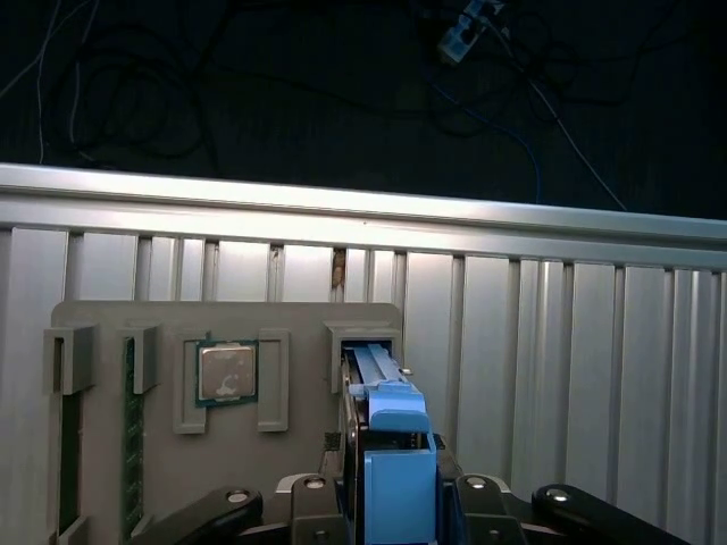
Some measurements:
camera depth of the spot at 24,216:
266 mm
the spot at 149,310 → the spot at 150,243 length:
42 mm
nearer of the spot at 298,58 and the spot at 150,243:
the spot at 150,243
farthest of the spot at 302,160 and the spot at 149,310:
the spot at 302,160
